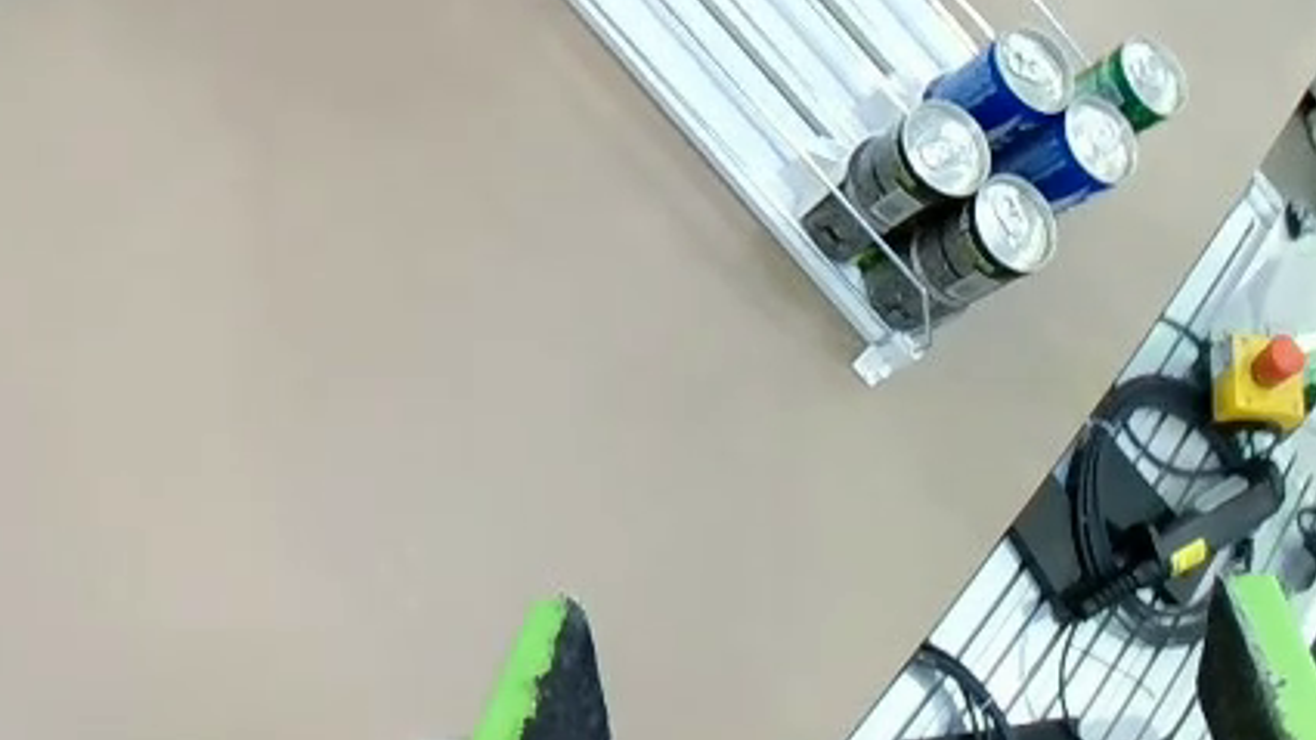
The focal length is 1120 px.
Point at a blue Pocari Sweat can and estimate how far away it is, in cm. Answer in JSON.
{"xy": [1010, 85], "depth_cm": 57.1}
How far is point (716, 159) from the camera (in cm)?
62.9
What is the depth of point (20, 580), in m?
0.400
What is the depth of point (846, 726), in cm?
57.0
